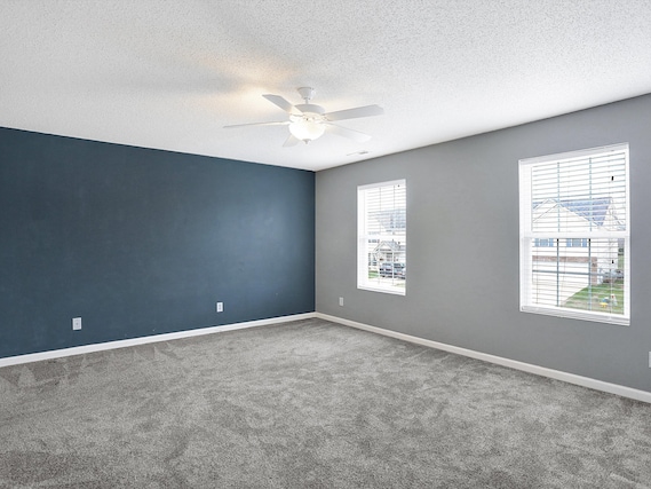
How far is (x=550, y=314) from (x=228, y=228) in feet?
13.3

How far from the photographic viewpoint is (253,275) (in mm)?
5887

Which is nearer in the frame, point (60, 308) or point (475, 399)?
point (475, 399)

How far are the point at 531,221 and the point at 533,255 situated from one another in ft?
1.12

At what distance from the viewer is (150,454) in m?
2.39

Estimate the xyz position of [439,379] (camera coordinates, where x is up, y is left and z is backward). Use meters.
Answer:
(-1.23, -1.04, -3.64)

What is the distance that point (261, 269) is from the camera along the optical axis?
5.97m

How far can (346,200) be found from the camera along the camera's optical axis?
604 cm

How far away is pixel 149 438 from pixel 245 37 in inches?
99.1

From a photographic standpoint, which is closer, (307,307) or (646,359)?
(646,359)

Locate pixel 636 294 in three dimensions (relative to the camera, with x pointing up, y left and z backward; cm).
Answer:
(-40, -248, -318)

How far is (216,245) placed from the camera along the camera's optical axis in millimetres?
5542

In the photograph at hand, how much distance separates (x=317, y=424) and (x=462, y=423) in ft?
3.31

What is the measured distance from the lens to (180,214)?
5232 mm

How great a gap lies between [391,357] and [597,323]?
6.32 ft

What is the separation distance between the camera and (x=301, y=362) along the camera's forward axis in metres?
4.15

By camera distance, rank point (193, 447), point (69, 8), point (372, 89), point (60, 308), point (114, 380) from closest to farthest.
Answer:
point (69, 8)
point (193, 447)
point (372, 89)
point (114, 380)
point (60, 308)

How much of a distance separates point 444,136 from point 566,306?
211 centimetres

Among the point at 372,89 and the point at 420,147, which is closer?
the point at 372,89

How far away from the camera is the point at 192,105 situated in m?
3.42

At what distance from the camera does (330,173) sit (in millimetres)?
6336

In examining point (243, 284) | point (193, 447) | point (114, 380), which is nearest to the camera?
point (193, 447)

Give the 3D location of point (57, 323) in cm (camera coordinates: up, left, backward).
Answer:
(-86, 291, -438)
